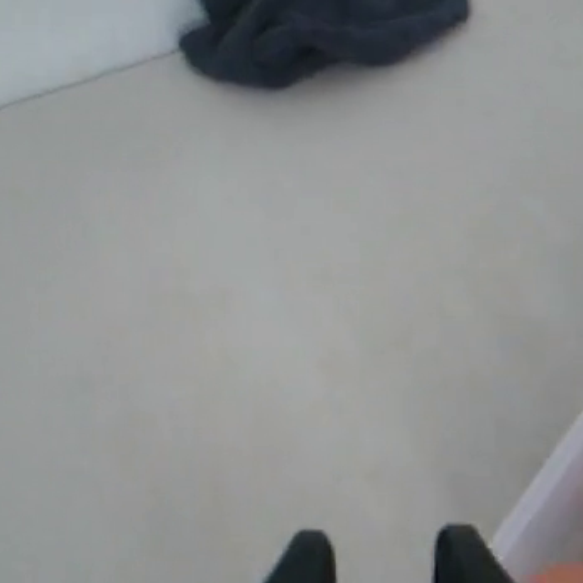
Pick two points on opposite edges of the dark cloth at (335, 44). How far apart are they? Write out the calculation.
Physical size ≈ 17.6 cm
Opposite edges: (181, 44), (423, 44)
Apparent size = 423 - 181 = 242 px
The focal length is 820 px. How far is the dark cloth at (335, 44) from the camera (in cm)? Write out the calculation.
Depth = focal length · physical size / apparent size = 820 · 17.6 / 242 = 59.6 cm
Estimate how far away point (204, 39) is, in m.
0.595
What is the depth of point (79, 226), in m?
0.502
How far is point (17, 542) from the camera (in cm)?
35.8
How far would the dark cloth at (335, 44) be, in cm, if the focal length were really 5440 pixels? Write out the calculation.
Depth = focal length · physical size / apparent size = 5440 · 17.6 / 242 = 395.6 cm
